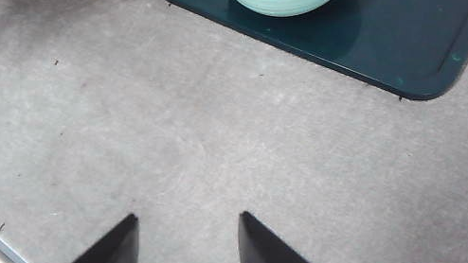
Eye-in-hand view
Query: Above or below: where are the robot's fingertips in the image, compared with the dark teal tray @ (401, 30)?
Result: The robot's fingertips appear below the dark teal tray @ (401, 30) in the image.
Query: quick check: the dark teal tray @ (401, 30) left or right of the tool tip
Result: Going by the photo, right.
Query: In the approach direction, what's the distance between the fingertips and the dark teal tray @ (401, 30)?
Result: 22.6 centimeters more.
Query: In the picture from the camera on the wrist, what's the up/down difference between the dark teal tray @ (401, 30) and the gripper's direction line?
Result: Estimate: 2.1 centimeters up.
